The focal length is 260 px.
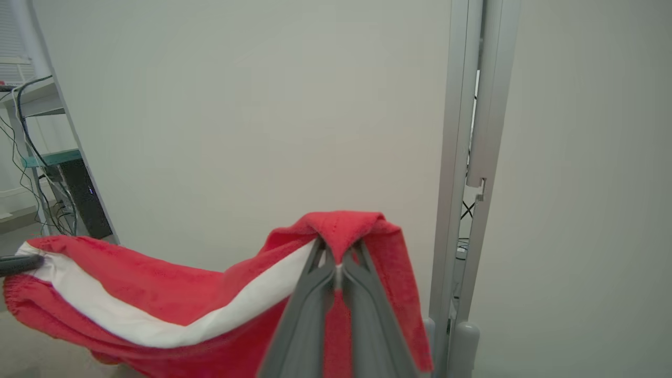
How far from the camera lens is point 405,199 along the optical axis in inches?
15.28

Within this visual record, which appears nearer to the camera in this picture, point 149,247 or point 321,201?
point 321,201

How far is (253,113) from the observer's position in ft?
1.477

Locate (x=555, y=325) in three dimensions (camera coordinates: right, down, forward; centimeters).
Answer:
(31.5, 19.5, 35.7)

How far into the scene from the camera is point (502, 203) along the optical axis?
0.340m

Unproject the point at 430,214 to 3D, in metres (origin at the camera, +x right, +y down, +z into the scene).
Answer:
(0.141, 0.038, 0.382)

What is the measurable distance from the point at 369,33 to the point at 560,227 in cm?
35.1

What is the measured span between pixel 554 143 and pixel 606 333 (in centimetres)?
27.5

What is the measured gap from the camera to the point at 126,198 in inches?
27.15

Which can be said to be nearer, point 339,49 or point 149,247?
point 339,49

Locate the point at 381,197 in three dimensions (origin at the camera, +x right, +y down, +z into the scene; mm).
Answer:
(73, 14, 403)

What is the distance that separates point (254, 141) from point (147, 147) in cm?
31.6

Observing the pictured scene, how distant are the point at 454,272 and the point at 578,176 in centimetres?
20.4

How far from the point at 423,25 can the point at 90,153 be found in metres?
0.882

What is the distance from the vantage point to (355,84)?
0.368 meters

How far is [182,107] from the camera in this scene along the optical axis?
1.676ft

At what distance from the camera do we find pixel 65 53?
61.1cm

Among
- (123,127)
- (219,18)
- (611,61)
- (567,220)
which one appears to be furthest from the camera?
(123,127)

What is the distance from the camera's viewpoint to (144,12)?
1.563 feet

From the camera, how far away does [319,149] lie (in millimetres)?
420

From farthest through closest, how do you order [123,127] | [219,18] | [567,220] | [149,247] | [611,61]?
[149,247] > [123,127] > [219,18] > [567,220] > [611,61]

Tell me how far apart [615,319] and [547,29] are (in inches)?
14.86

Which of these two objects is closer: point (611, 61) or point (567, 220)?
point (611, 61)
